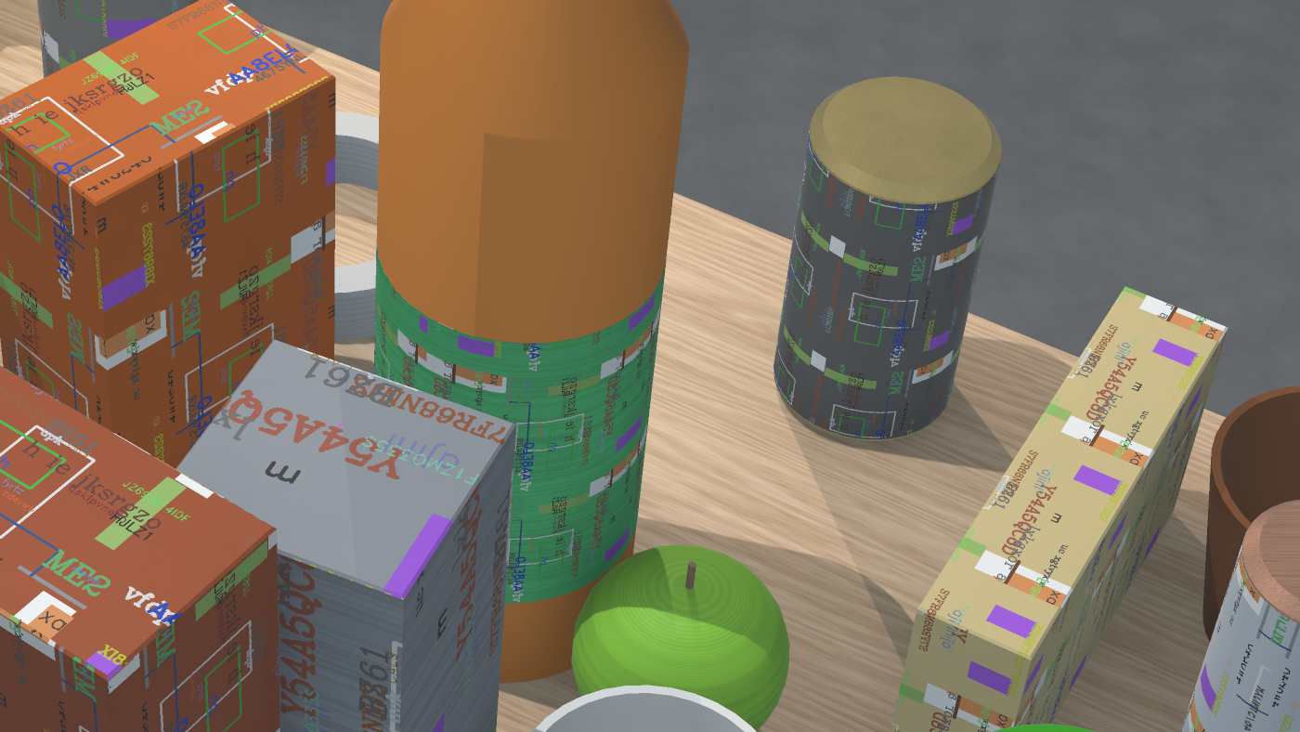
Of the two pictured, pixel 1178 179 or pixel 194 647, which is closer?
pixel 194 647

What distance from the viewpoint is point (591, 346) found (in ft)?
2.799

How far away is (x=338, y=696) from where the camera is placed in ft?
2.460

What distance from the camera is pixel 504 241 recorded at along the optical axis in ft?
2.679

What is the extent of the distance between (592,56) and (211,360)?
228 mm

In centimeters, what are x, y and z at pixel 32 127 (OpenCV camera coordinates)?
(-19.1, -7.4, 89.2)

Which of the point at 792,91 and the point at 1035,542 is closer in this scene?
the point at 1035,542

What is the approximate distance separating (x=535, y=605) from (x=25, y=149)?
215 mm

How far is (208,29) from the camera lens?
93.4cm

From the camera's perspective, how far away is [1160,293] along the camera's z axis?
2.377 m

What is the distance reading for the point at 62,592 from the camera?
26.70 inches

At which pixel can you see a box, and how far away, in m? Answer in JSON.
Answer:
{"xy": [167, 222], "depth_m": 0.899}

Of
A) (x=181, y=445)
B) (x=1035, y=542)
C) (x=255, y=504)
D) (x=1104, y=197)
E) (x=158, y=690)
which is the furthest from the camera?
(x=1104, y=197)

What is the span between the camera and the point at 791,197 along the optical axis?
7.963ft

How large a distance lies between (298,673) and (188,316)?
21.5 centimetres

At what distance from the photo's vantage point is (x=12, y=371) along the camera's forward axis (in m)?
0.969

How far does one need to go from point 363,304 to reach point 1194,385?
303 millimetres

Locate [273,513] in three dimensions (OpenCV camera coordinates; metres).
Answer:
(-0.095, 0.037, 0.730)
